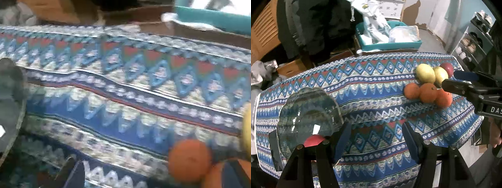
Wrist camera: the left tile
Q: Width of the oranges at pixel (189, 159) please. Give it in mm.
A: Roughly 46 mm.
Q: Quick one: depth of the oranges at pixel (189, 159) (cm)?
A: Roughly 23.4 cm.
